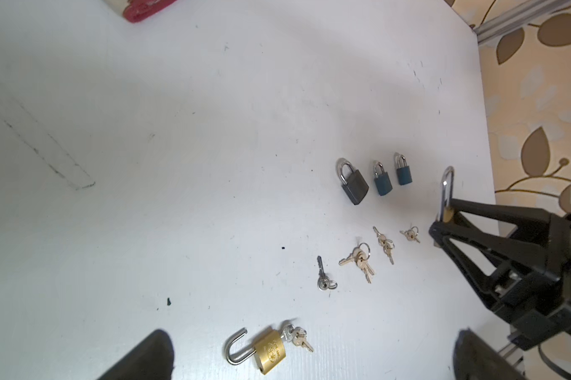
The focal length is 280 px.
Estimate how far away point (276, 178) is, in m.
0.286
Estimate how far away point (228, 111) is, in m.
0.262
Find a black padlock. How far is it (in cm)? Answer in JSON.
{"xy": [356, 188], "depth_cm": 34.5}
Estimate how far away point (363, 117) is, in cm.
38.9
